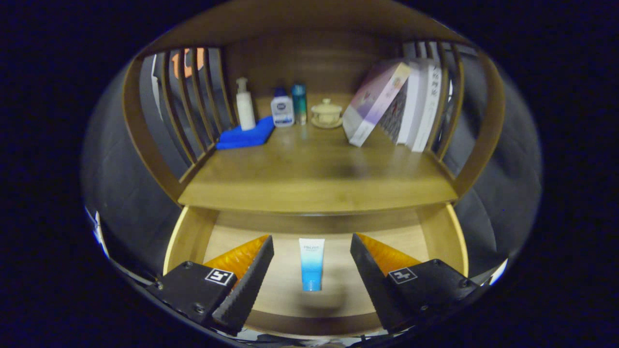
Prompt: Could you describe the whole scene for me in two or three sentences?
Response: A two-fingered gripper with orange pads reaches toward an open wooden drawer that holds a single tube. Above the drawer is a wooden shelf with a white pump bottle, a blue cloth, a couple of other toiletry containers, a small lidded pot and some leaning books. The sides of the shelf have slats, and the wide-angle lens leaves the corners of the picture dark.

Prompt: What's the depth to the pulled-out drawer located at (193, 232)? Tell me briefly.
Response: Roughly 21.9 cm from the viewpoint.

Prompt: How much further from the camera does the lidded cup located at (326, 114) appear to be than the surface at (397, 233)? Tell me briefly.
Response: Looks like 9.5 cm.

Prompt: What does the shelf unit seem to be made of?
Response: Light brown wood

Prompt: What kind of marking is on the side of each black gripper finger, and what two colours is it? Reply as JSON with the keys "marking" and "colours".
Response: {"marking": "square tag with a blocky pattern", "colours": ["black", "white"]}

